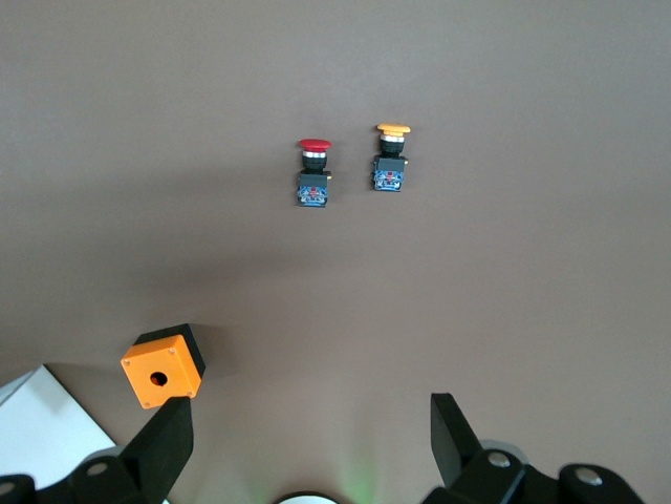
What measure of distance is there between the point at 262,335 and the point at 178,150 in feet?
0.879

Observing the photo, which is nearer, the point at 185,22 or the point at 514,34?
the point at 185,22

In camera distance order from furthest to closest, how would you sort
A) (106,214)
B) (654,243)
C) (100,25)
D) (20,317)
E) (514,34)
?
(654,243) > (20,317) > (106,214) > (514,34) > (100,25)

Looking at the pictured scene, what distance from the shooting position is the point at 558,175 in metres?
0.529

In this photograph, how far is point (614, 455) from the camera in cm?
69.4

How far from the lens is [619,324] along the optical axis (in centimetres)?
61.0

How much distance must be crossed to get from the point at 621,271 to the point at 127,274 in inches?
27.07

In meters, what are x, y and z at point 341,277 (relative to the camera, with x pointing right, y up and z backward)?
(0.005, -0.033, -0.552)

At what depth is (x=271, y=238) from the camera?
52.8 cm

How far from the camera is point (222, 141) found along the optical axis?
485 mm

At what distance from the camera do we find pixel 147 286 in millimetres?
536

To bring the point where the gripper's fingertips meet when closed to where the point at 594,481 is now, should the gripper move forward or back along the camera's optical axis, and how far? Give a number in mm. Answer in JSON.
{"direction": "back", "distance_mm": 71}

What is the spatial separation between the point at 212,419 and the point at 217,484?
13.0 centimetres

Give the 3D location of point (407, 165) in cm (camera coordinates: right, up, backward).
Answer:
(8.7, 11.1, -51.0)

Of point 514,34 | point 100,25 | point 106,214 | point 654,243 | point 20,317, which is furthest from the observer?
point 654,243

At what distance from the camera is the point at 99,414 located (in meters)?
0.591

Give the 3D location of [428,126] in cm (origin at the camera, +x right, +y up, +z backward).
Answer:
(11.1, 15.6, -49.7)

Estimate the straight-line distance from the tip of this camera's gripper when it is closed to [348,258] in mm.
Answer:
385

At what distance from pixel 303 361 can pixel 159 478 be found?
475 mm

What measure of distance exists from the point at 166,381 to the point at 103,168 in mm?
278

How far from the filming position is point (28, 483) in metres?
0.098

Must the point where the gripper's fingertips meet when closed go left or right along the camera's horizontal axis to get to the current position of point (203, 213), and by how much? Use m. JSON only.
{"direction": "left", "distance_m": 0.158}

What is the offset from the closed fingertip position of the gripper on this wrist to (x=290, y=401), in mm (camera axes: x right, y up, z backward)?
(-60, -163, -447)

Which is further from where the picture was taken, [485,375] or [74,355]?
[485,375]

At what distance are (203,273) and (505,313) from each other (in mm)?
430

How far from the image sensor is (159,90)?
462 mm

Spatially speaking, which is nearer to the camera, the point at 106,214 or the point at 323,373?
the point at 106,214
